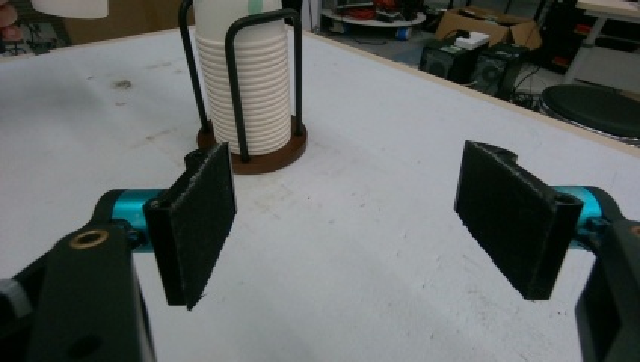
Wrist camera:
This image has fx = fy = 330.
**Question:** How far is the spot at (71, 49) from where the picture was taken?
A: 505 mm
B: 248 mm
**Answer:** A

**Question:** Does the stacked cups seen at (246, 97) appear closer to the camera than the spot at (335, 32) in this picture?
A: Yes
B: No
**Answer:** A

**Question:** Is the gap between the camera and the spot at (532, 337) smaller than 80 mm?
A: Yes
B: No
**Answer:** B

